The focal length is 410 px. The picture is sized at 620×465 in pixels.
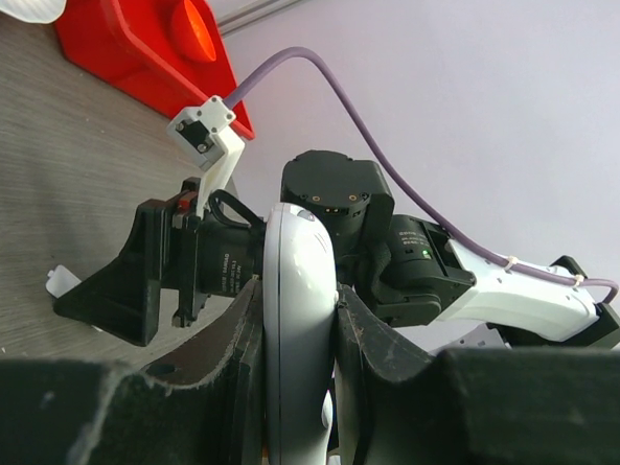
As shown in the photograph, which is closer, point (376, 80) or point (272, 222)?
point (272, 222)

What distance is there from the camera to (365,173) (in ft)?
0.832

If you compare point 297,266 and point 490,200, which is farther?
point 490,200

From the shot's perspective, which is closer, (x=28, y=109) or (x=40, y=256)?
(x=40, y=256)

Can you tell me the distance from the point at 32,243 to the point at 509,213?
30.42 inches

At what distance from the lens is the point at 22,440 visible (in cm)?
2.9

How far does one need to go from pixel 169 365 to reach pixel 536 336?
0.438 m

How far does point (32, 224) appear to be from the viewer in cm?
30.4

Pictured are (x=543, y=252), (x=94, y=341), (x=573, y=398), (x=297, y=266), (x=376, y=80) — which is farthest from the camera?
(x=376, y=80)

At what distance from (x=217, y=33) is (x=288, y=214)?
2.689ft

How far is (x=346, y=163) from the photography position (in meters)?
0.258

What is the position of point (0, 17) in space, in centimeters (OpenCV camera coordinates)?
(-26.2, -18.2, 34.8)

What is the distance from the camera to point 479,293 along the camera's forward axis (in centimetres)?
31.6

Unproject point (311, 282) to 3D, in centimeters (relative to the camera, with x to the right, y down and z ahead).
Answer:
(0.0, 1.3, 10.4)

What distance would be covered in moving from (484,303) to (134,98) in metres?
0.483

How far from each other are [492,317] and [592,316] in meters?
0.106

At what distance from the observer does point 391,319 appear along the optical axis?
29.4 cm

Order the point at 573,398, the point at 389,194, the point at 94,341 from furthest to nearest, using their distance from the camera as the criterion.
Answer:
the point at 94,341, the point at 389,194, the point at 573,398

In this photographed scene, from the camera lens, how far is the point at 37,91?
0.359 m

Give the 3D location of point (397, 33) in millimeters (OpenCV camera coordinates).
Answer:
(181, -408, 847)

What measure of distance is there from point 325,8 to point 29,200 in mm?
764

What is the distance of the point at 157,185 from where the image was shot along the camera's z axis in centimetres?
51.6

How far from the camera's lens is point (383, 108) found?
0.843m
